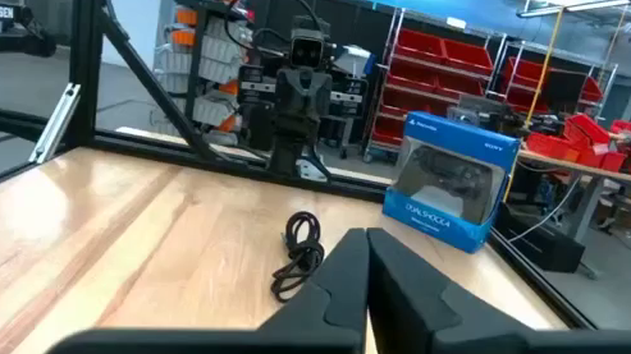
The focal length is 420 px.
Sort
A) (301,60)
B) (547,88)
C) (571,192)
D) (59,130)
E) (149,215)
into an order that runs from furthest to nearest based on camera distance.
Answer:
(547,88), (571,192), (59,130), (301,60), (149,215)

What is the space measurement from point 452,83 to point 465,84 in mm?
115

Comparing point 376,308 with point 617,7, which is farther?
point 617,7

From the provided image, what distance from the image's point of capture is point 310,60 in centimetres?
59.0

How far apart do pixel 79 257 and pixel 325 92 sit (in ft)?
1.162

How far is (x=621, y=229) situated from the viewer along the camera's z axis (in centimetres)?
356.5

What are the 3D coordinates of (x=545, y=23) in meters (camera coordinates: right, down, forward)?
(2.624, -1.748, 4.648)

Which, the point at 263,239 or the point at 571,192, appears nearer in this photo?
the point at 263,239

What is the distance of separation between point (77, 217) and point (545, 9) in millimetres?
5216

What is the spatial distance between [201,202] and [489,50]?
153.68 inches

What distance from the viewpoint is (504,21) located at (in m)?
4.599

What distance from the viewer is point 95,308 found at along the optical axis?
352 mm

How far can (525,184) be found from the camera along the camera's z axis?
11.533 feet

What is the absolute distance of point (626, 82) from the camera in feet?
15.213

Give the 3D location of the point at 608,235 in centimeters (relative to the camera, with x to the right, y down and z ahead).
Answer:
(259.4, 52.1, 361.6)

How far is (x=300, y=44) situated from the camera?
586 millimetres

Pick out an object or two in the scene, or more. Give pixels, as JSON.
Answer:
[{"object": "loose black cable", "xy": [297, 252]}]

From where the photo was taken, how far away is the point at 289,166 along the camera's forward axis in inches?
29.59
